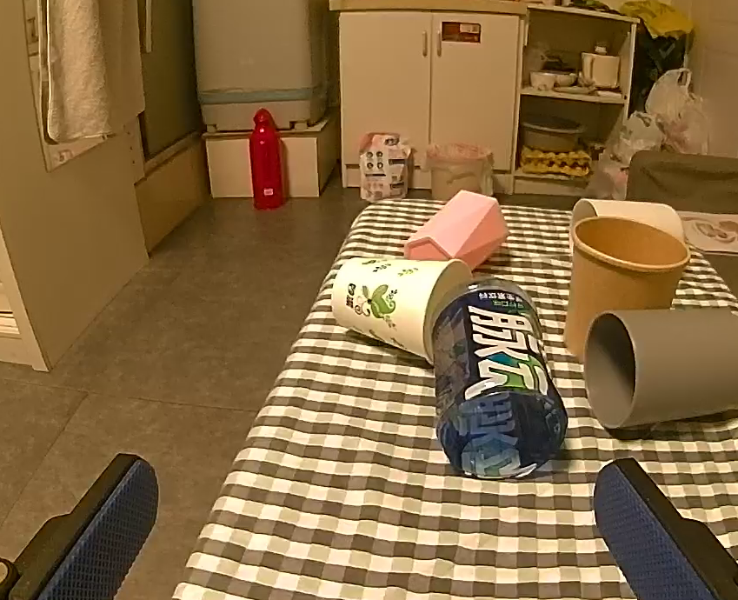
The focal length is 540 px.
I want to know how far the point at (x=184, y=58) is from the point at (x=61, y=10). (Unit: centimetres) 89.5 cm.
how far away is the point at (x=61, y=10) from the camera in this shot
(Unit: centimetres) 99.7 cm.
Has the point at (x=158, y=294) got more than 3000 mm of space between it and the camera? No.
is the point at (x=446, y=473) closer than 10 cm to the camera No.
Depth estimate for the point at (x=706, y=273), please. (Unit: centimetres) 47.7 cm.
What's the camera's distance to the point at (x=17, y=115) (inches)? 38.1 in.
